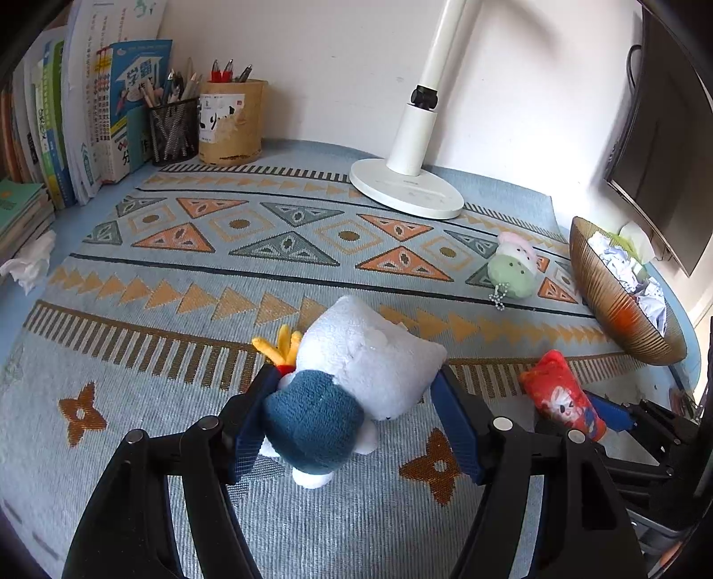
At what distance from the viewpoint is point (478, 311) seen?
0.674ft

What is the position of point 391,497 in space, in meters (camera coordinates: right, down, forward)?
(0.018, 0.094, 0.103)

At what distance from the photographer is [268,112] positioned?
33.9 centimetres

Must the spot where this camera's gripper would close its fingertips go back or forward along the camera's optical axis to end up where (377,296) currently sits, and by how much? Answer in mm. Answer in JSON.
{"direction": "forward", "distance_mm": 63}

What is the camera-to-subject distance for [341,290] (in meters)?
0.191

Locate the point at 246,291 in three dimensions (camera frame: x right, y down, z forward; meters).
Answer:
(-0.071, -0.004, 0.173)

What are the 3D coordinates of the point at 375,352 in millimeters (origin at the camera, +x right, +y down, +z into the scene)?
(8, 20, 97)

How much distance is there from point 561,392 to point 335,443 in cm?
15.1

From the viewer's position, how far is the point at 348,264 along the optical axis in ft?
0.698

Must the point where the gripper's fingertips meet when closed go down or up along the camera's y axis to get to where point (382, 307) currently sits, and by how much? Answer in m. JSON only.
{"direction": "up", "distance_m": 0.028}

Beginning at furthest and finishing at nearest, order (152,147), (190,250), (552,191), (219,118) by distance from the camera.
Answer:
(552,191) > (152,147) > (219,118) > (190,250)

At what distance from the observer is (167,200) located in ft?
0.766

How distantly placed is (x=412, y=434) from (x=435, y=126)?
1.403 ft

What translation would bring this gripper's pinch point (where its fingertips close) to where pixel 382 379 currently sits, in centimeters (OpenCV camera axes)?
(1.0, -0.6, -3.7)

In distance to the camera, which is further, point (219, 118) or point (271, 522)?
point (219, 118)

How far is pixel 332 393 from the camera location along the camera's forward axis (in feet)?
0.289

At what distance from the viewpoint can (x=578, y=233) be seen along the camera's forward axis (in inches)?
9.33

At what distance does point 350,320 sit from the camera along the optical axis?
10.5cm

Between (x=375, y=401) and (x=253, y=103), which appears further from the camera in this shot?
(x=253, y=103)

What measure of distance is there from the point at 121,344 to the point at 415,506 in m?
0.186

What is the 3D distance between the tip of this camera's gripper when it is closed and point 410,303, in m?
0.083

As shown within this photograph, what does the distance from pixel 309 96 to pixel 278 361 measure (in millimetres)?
396

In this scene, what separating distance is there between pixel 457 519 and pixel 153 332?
7.86 inches

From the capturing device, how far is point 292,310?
0.557 ft

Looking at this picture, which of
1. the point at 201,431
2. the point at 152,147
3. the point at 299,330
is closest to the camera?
the point at 201,431

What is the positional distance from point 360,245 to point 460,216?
174mm

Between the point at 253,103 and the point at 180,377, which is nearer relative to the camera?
the point at 180,377
